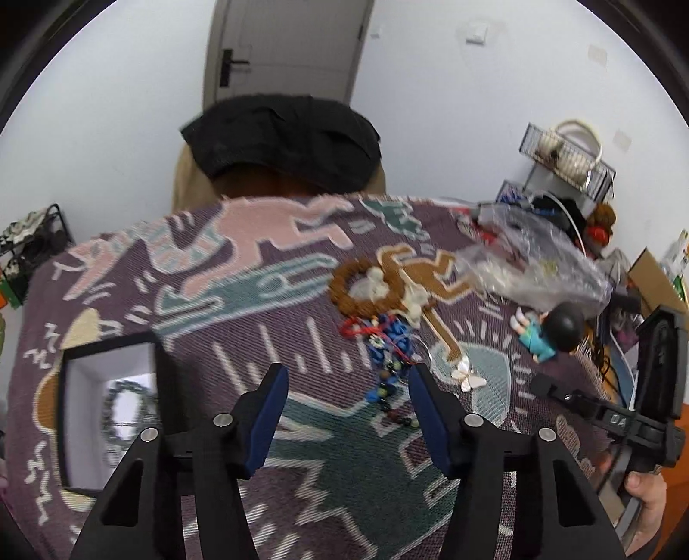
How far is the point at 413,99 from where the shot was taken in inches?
36.74

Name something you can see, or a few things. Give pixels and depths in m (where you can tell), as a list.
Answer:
- open black box (108, 409)
- patterned woven cloth (302, 431): 0.189 m

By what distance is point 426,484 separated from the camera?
0.17 meters

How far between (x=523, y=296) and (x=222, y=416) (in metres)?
0.35

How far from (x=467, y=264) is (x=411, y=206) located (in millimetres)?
192

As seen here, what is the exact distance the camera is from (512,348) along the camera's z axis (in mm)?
289

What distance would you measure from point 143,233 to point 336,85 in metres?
1.54

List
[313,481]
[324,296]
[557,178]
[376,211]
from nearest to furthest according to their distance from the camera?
1. [313,481]
2. [324,296]
3. [376,211]
4. [557,178]

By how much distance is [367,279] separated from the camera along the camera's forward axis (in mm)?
288

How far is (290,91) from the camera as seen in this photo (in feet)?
3.75

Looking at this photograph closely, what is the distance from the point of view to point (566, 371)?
0.902 feet

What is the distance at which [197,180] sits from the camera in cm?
43.0

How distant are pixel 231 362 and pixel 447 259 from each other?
33.1 cm

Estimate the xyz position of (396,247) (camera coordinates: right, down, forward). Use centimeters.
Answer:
(7.3, -7.6, 38.2)

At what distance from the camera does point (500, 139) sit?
2.215 feet

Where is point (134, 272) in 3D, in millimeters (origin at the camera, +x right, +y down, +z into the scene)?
(-272, -35, 257)

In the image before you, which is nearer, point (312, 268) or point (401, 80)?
point (312, 268)
